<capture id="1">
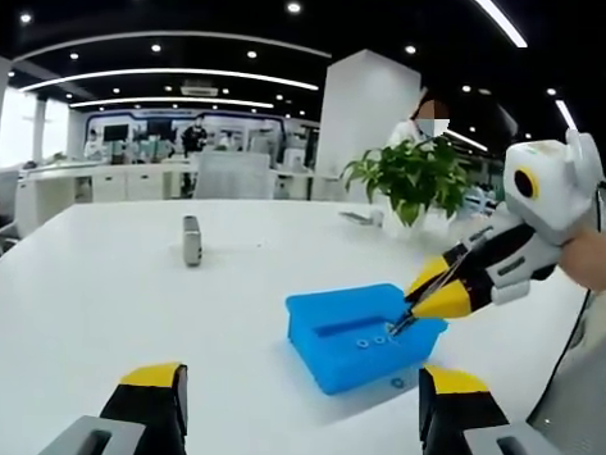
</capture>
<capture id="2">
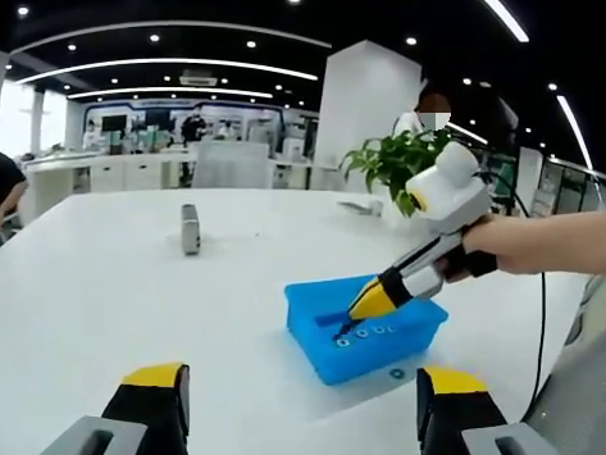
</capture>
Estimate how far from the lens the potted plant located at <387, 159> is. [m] 0.737 m
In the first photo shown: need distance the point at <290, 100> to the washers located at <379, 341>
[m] 5.209 m
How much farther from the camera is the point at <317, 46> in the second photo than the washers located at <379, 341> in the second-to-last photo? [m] 3.188 m
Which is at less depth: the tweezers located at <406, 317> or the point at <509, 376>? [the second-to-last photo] the tweezers located at <406, 317>
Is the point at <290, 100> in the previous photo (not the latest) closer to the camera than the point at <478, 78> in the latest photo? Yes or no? no
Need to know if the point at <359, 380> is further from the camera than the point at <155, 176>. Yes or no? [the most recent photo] no
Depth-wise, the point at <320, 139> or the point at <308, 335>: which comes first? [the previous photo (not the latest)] the point at <308, 335>
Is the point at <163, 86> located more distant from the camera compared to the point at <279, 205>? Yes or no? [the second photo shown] yes
